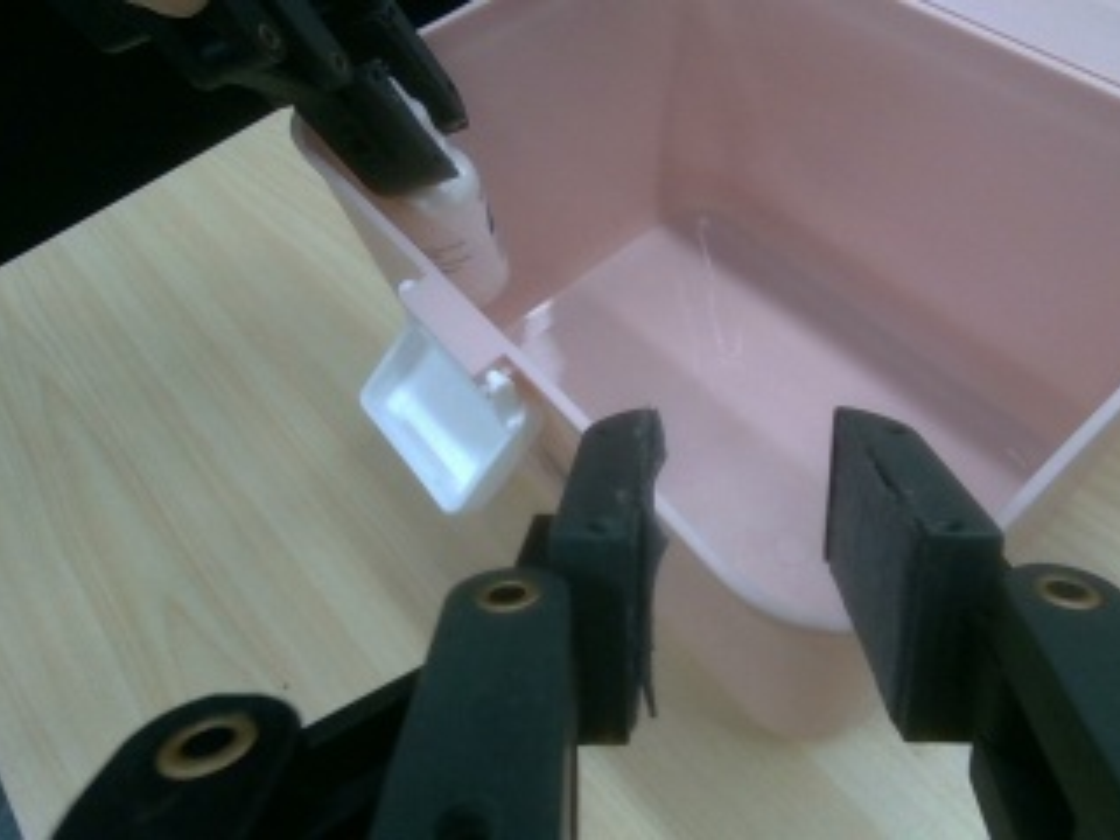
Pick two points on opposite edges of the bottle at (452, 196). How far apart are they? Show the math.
Actual size ~ 2.5 cm
Edge pixels: (401, 213), (481, 187)
Apparent size = sqrt((481 - 401)**2 + (213 - 187)**2) = 84 px
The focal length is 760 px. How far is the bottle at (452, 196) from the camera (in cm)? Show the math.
Distance from the camera = focal length * actual size / apparent size = 760 * 2.5 / 84 = 22.6 cm
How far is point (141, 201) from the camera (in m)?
0.400
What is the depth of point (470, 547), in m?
0.274
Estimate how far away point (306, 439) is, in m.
0.308
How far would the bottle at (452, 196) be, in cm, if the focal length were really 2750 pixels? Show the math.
Distance from the camera = focal length * actual size / apparent size = 2750 * 2.5 / 84 = 81.8 cm
